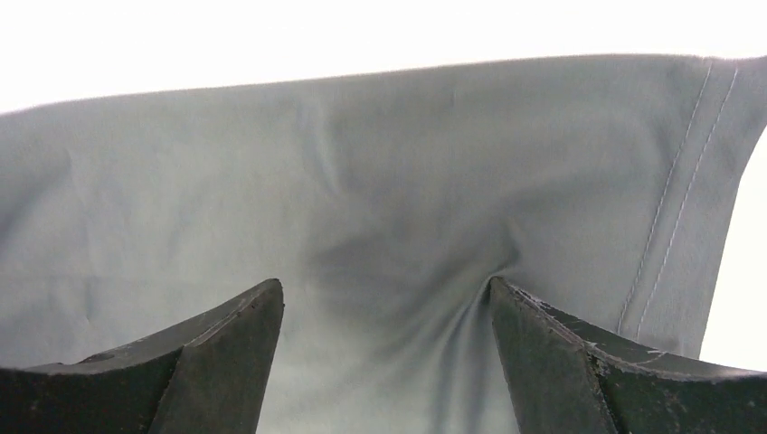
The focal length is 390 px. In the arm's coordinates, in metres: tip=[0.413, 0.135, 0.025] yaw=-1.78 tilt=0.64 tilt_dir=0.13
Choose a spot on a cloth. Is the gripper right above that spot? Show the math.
Cloth: pixel (389, 209)
Going straight down, the gripper lands at: (392, 281)
Error right in the image ≈ -0.001 m
Error up in the image ≈ 0.029 m
Image right, in the arm's axes = (cos(yaw), sin(yaw)) = (cos(-1.78), sin(-1.78)) = (-0.208, -0.978)
Image up, in the arm's axes = (-sin(yaw), cos(yaw)) = (0.978, -0.208)
Move = error right * image right + error up * image up = -0.001 * (-0.208, -0.978) + 0.029 * (0.978, -0.208) = (0.029, -0.005) m
Goal = tip + move = (0.413, 0.135) + (0.029, -0.005) = (0.442, 0.130) m
Length of the move = sqrt(0.029^2 + (-0.005)^2) = 0.029 m
Lined up (within 0.02 m)? 0.029 >= 0.02, so no
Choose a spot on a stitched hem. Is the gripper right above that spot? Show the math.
Stitched hem: pixel (687, 180)
Going straight down, the gripper lands at: (392, 281)
Error right in the image ≈ 0.100 m
Error up in the image ≈ 0.044 m
Image right, in the arm's axes = (cos(yaw), sin(yaw)) = (cos(-1.78), sin(-1.78)) = (-0.208, -0.978)
Image up, in the arm's axes = (-sin(yaw), cos(yaw)) = (0.978, -0.208)
Move = error right * image right + error up * image up = 0.100 * (-0.208, -0.978) + 0.044 * (0.978, -0.208) = (0.022, -0.107) m
Goal = tip + move = (0.413, 0.135) + (0.022, -0.107) = (0.435, 0.028) m
Length of the move = sqrt(0.022^2 + (-0.107)^2) = 0.109 m
Lined up (within 0.02 m)? 0.109 >= 0.02, so no
